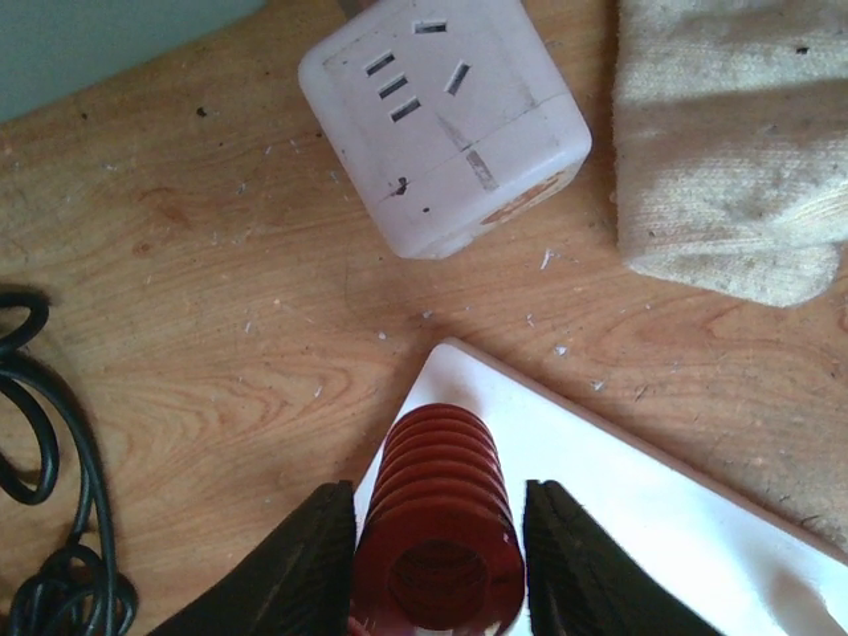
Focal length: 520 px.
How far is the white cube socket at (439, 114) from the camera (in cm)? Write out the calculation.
Real size: about 5.5 cm
Endpoints: (344, 167), (548, 54)
Apparent size = sqrt((548 - 344)^2 + (167 - 54)^2) = 233 px
Distance from the camera = focal length * real size / apparent size = 520 * 5.5 / 233 = 12.3 cm
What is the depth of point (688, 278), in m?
0.16
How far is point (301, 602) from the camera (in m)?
0.06
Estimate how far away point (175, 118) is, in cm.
19.4
